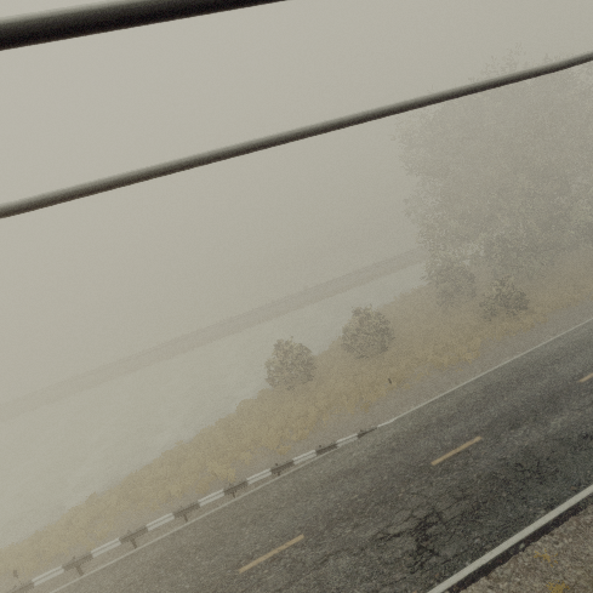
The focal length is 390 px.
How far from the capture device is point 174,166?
7.90ft

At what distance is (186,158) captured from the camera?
2437mm

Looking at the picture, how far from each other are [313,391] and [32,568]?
592 inches

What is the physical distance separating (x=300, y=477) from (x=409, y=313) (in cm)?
1906

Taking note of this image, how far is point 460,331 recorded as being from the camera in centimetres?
2436

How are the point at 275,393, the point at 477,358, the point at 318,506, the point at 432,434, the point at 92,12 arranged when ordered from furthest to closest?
the point at 275,393, the point at 477,358, the point at 432,434, the point at 318,506, the point at 92,12

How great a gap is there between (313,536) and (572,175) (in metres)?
30.9

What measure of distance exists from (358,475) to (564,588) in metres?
6.71

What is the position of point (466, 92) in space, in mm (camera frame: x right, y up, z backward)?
(1264, 1513, -2941)

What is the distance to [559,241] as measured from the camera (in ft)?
95.4

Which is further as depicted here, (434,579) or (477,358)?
(477,358)

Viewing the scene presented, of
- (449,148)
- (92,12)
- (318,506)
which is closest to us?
(92,12)

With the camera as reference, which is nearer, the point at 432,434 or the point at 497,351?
the point at 432,434

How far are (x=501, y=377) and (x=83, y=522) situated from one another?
20.2 meters

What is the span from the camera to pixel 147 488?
18.3 meters

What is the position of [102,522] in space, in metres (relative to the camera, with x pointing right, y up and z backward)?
(-8.60, -10.02, -16.88)

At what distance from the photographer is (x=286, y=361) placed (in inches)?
933

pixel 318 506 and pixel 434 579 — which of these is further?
pixel 318 506

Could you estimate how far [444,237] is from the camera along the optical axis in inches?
1204

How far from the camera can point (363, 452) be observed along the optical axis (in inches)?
622

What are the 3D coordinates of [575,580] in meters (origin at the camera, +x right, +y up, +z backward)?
(6.65, -6.79, -9.23)

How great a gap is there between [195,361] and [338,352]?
17.0 metres
